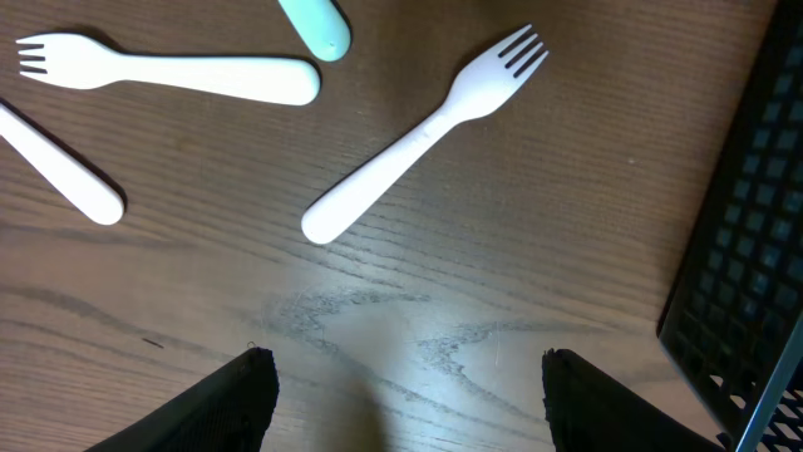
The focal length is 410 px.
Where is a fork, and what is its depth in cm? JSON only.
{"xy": [420, 138], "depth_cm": 21.6}
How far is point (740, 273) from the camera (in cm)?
18.6
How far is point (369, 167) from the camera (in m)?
0.22
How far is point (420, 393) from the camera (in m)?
0.26
